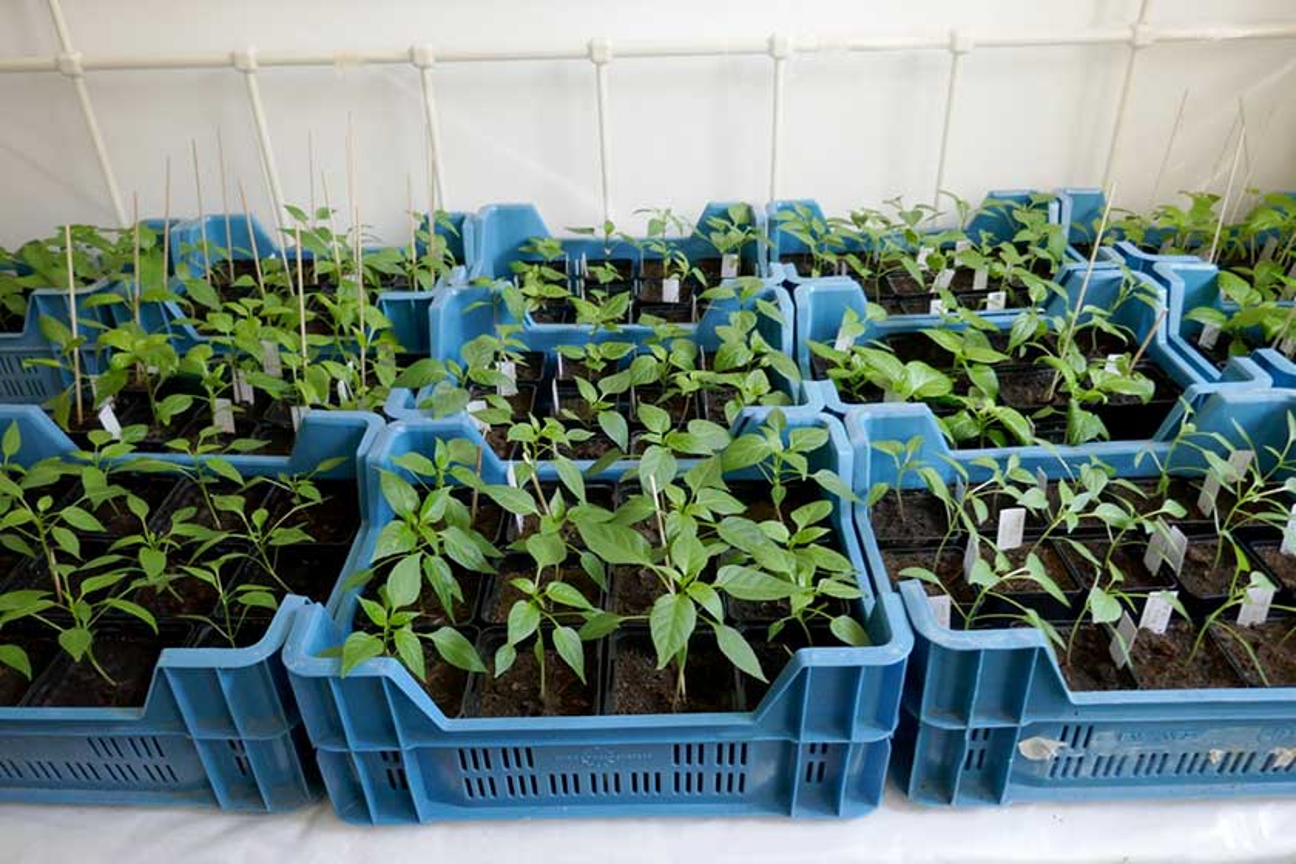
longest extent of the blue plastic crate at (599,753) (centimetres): 42.8
